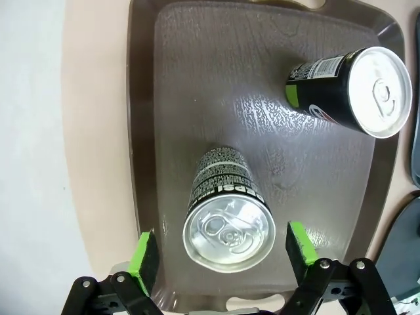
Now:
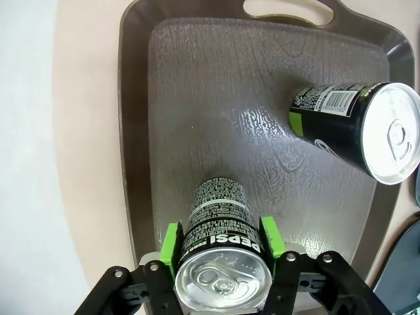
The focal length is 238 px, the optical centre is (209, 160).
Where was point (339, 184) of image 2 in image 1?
[335, 157]
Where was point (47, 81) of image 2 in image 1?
[57, 61]
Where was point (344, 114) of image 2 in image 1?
[333, 75]
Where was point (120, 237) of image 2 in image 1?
[125, 211]
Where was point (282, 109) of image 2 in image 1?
[279, 84]
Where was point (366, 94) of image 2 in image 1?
[350, 57]
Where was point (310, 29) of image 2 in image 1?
[304, 12]
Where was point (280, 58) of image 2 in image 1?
[276, 37]
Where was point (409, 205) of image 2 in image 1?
[405, 184]
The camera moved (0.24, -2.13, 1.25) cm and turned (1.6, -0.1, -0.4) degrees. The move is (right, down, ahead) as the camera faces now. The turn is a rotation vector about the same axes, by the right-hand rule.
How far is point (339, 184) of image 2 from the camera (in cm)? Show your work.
Match in image 1: (335, 157)
Lens distortion: too large to triangulate
Depth by eye ≈ 22.5 cm
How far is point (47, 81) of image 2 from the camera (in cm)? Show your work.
Match in image 1: (57, 61)
Lens distortion: too large to triangulate
Depth by eye ≈ 19.6 cm
